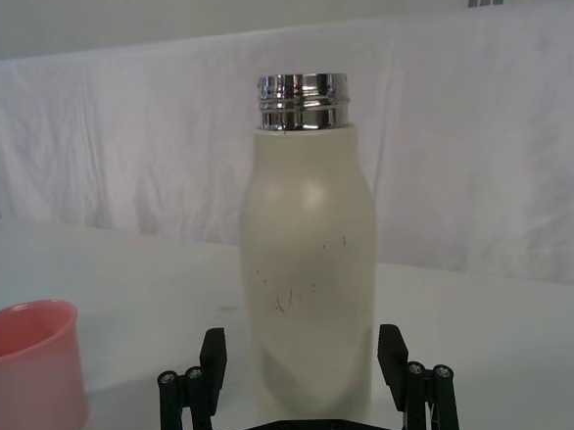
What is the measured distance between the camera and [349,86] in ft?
1.70

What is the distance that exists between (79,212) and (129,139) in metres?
0.22

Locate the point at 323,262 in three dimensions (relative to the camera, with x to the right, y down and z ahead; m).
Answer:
(0.014, 0.018, 0.152)

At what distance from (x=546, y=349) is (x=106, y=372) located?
37.3 centimetres

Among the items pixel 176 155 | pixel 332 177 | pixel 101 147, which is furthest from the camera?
pixel 101 147

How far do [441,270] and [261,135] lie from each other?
0.39m

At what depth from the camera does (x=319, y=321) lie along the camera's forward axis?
160 millimetres

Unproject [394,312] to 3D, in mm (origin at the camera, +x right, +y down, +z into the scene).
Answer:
(109, 99, 391)

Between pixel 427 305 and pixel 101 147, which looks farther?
pixel 101 147

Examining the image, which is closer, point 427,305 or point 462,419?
point 462,419

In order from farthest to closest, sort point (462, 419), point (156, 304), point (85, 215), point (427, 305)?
point (85, 215) → point (156, 304) → point (427, 305) → point (462, 419)

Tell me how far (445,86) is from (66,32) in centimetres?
96.5

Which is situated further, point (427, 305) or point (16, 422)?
point (427, 305)

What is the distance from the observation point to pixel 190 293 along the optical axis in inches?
17.84

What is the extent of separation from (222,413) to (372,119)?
398 millimetres

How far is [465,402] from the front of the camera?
0.902ft

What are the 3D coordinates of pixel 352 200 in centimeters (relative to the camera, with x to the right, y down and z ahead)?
(2.6, -0.6, 15.5)

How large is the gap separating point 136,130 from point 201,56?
184 mm

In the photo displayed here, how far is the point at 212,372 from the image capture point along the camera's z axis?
0.494 ft

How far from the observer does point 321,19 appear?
0.75 meters

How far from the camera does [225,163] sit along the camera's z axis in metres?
0.63

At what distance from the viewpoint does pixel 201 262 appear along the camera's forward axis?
0.54 meters

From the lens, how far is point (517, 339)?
0.34 m
